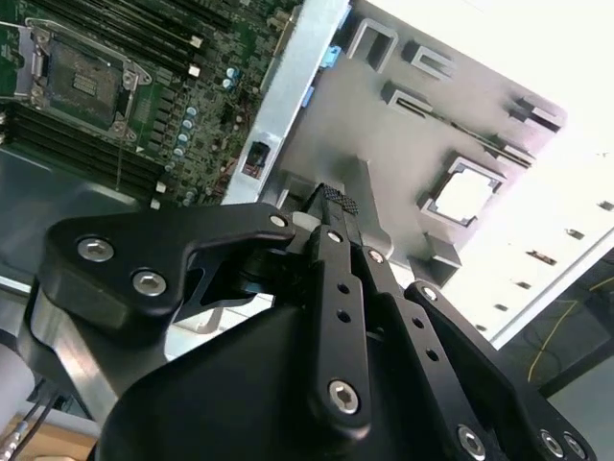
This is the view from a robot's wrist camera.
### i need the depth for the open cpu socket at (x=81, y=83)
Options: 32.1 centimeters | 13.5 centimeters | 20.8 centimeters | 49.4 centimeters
32.1 centimeters

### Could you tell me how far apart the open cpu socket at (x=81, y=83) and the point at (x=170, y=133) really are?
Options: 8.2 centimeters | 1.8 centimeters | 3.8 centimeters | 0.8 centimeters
8.2 centimeters

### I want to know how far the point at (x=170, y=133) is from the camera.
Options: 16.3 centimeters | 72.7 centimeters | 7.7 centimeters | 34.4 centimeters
34.4 centimeters

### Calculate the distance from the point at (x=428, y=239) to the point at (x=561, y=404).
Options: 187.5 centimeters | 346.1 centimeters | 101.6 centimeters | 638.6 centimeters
187.5 centimeters

